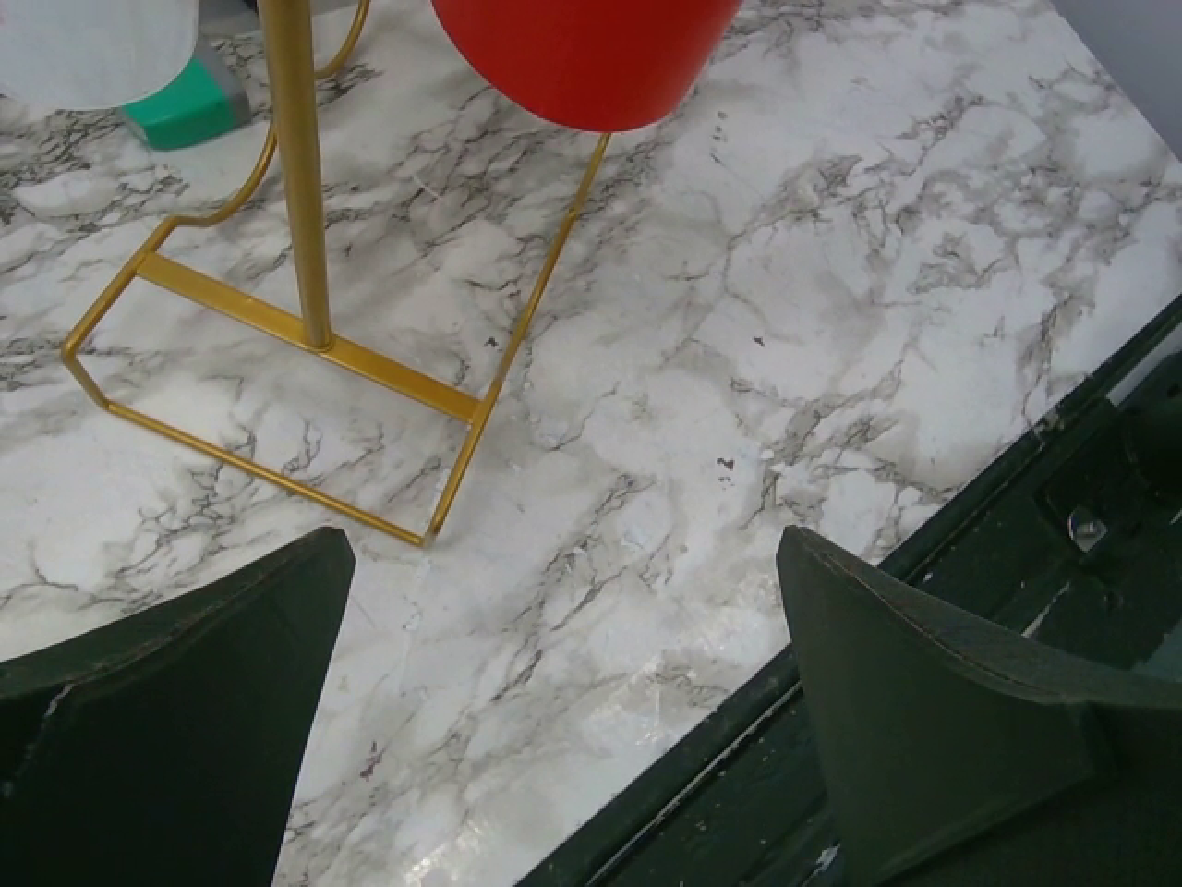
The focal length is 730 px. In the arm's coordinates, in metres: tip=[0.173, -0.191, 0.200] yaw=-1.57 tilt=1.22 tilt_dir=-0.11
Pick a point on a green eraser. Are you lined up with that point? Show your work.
Green eraser: at (204, 102)
Spot straight below the gripper: (462, 630)
Offset right in the picture ≈ -0.140 m
Offset up in the picture ≈ 0.238 m
Picture right, in the arm's axes = (cos(yaw), sin(yaw)) = (cos(-1.57), sin(-1.57)) = (0.001, -1.000)
Picture up, in the arm's axes = (-sin(yaw), cos(yaw)) = (1.000, 0.001)
Move = offset right × picture right + offset up × picture up = -0.140 × (0.001, -1.000) + 0.238 × (1.000, 0.001) = (0.238, 0.140) m
Target = tip + move = (0.173, -0.191) + (0.238, 0.140) = (0.411, -0.051) m
Length of the move = √(0.238² + 0.140²) = 0.276 m
Lined up (within 0.02 m)? 0.276 ≥ 0.02, so no
